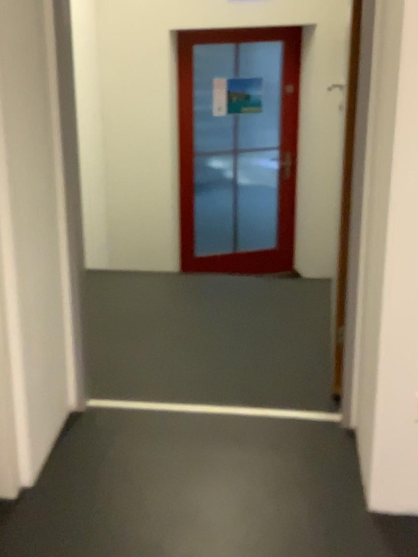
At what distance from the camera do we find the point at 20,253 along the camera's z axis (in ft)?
7.40

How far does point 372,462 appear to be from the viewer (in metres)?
2.34

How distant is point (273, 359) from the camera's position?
3.21 m

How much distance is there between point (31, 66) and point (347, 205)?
1.11m

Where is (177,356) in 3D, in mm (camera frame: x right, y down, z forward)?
(-127, 315, 3244)

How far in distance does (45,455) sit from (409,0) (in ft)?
5.75

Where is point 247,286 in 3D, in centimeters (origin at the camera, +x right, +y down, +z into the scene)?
(19, 4, 394)

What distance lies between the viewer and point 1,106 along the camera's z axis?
6.82 ft

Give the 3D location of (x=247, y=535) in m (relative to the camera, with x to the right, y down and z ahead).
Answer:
(0.11, 0.71, 2.26)

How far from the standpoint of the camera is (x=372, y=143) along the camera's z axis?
2304 millimetres

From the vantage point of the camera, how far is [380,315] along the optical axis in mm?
2181

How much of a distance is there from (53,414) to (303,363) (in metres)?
1.03

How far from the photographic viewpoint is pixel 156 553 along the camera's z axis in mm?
2186

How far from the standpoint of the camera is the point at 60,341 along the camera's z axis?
2688 millimetres

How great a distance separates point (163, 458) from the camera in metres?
2.58
